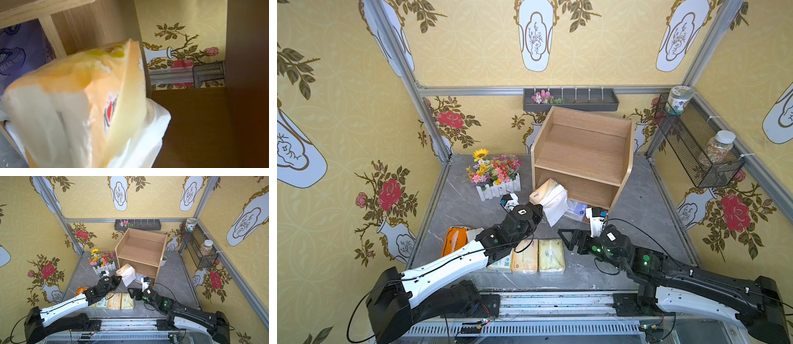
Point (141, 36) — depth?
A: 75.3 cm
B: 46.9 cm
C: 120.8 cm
A: 75.3 cm
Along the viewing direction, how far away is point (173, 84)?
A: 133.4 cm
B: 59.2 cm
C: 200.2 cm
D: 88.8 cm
D: 88.8 cm
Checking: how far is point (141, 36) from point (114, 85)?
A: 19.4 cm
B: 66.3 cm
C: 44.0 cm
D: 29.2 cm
B: 66.3 cm
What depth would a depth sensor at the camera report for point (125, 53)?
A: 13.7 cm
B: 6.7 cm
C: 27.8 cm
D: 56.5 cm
A: 13.7 cm
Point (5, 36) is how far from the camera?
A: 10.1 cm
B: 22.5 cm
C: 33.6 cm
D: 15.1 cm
B: 22.5 cm
